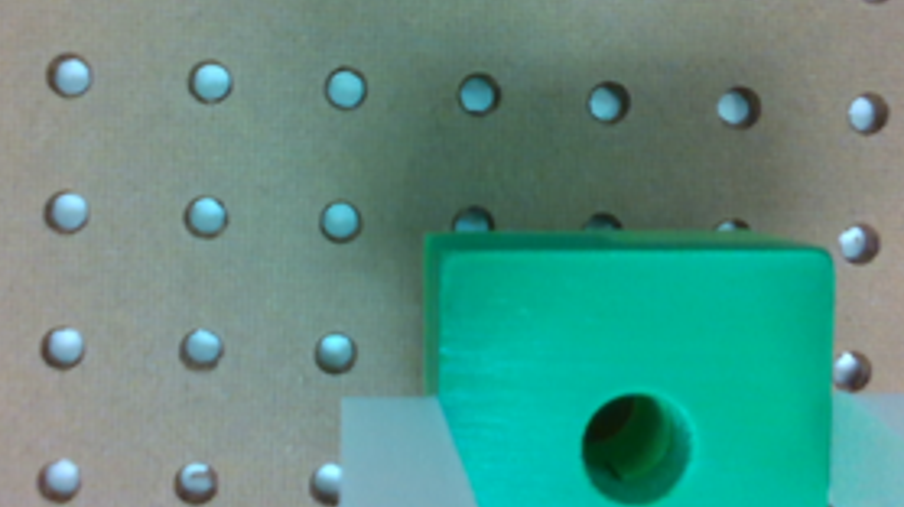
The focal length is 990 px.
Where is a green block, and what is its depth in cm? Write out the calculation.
Pixel: (632, 381)
Endpoints: (437, 394), (830, 394)
Size in pixels = 830 - 437 = 393 px
True size ≈ 5.7 cm
Distance from the camera = focal length · true size / size in pixels = 990 · 5.7 / 393 = 14.4 cm
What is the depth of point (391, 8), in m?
0.189
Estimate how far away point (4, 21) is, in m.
0.184
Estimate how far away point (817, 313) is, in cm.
14.6
